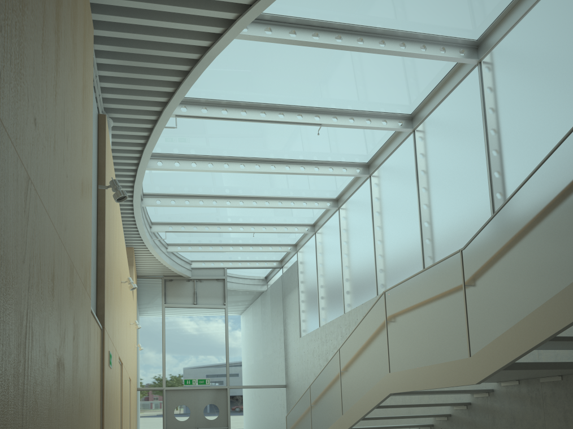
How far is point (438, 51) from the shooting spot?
7.28 metres

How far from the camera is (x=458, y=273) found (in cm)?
451

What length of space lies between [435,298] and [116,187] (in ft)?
10.3

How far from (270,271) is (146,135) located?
30.1 ft

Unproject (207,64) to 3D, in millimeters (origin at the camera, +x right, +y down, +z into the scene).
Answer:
(-921, -1667, 6366)

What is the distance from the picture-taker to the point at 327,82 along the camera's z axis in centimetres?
788

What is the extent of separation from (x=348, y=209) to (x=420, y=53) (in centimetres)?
469

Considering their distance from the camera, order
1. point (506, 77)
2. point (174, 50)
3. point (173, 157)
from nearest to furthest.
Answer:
point (174, 50)
point (506, 77)
point (173, 157)

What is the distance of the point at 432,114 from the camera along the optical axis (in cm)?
846

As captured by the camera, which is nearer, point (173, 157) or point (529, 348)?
point (529, 348)

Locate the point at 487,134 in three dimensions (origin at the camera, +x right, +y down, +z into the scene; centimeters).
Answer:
(268, -101, 698)

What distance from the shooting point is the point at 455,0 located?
6.69 metres

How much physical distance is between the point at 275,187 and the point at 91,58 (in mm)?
7263

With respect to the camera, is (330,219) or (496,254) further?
(330,219)

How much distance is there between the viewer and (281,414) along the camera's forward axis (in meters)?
14.5

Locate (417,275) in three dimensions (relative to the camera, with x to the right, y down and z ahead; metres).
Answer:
(1.41, 0.63, 5.18)

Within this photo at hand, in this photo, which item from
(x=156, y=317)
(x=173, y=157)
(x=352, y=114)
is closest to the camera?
(x=352, y=114)

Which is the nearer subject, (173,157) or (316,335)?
(173,157)

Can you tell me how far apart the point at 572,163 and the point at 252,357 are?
12864 millimetres

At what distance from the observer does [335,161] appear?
10.2 m

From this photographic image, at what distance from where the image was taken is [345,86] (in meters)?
8.00

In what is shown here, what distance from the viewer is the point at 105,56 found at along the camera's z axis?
615cm

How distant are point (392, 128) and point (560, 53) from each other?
312 centimetres
